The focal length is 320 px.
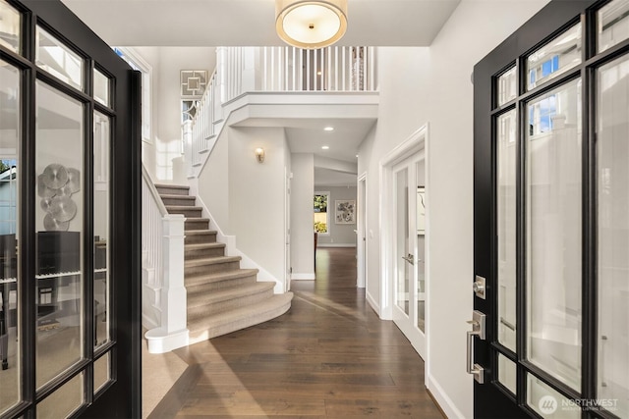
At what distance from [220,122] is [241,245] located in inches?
75.8

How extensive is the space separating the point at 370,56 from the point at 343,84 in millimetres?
557

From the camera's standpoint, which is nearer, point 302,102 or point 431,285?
point 431,285

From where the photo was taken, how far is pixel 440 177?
2158 mm

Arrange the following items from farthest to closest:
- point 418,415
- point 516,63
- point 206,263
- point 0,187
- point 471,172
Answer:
point 206,263, point 418,415, point 471,172, point 516,63, point 0,187

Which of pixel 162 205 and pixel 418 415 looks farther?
pixel 162 205

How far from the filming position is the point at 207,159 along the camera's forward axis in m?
5.14

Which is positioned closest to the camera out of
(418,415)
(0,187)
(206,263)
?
(0,187)

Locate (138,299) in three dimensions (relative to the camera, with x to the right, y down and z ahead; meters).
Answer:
(-0.81, 0.42, 1.48)

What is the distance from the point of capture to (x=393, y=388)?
2.42 meters

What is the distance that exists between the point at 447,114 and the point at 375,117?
225 cm

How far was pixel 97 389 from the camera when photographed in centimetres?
122

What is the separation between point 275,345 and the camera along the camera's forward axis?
3.15m

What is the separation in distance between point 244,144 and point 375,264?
8.63 feet

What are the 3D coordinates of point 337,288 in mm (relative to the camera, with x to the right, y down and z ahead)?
(414, 1411, 5766)

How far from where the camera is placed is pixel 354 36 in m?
2.12

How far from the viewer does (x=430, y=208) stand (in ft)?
7.69

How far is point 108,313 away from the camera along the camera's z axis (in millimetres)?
1297

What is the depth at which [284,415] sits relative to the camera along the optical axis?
2070 mm

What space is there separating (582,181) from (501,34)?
0.98 metres

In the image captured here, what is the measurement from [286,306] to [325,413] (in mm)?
2243

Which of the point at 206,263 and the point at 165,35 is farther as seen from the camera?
the point at 206,263

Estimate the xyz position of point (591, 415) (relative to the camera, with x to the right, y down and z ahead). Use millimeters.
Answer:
(670, 500, 778)
